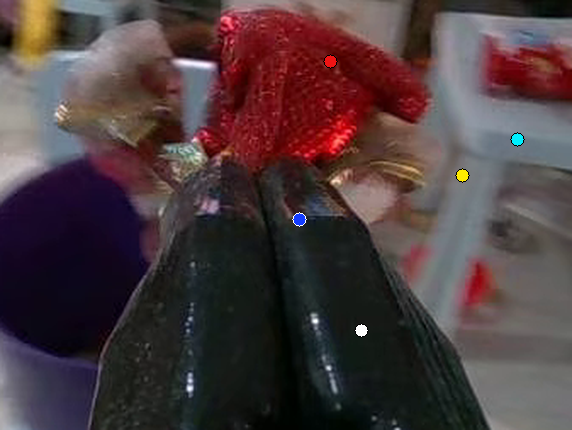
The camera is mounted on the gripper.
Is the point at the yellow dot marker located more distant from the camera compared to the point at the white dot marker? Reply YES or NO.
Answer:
YES
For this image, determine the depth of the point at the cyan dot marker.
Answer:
about 100.8 centimeters
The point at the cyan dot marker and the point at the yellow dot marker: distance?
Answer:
about 9.9 centimeters
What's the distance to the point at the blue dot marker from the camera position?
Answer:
about 7.6 centimeters
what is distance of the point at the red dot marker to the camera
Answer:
about 12.2 centimeters
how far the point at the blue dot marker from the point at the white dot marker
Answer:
about 1.6 centimeters
